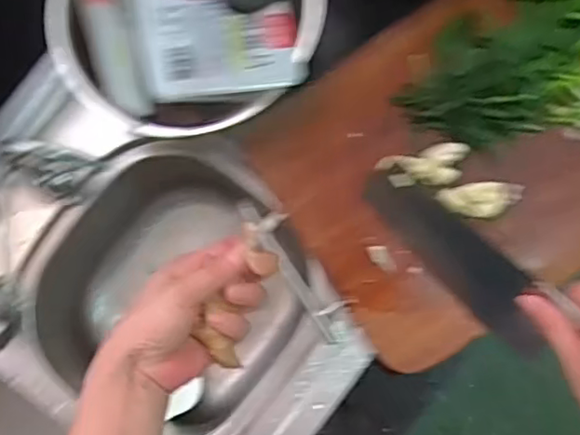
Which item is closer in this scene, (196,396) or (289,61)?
(289,61)

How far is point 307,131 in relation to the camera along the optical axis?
57.7 centimetres

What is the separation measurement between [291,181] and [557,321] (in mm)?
245

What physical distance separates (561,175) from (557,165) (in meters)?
0.011

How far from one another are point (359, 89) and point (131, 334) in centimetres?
32.0

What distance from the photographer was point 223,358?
43.0 cm

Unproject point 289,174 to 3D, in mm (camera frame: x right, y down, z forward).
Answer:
(-2, -39, 572)

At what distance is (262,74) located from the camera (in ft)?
1.713

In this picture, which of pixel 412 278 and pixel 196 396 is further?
pixel 196 396

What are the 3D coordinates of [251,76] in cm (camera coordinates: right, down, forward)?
(-3.3, -11.6, 52.0)

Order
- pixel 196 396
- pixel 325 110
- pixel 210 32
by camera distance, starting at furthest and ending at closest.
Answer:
pixel 196 396
pixel 325 110
pixel 210 32

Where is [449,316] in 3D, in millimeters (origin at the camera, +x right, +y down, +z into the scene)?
(137, 86, 546)

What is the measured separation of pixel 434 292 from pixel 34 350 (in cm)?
40.0

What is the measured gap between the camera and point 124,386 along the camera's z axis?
0.399m

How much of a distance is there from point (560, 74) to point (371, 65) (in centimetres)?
16.1

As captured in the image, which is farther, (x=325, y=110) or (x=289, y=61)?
(x=325, y=110)

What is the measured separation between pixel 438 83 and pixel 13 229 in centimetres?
44.4

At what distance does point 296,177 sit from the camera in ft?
1.870

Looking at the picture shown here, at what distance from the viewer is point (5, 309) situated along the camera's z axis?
2.014ft

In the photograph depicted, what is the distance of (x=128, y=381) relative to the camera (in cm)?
40.1

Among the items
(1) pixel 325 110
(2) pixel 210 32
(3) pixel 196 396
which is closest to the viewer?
(2) pixel 210 32

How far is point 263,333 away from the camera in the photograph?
0.740 m

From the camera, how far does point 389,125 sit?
0.579 metres
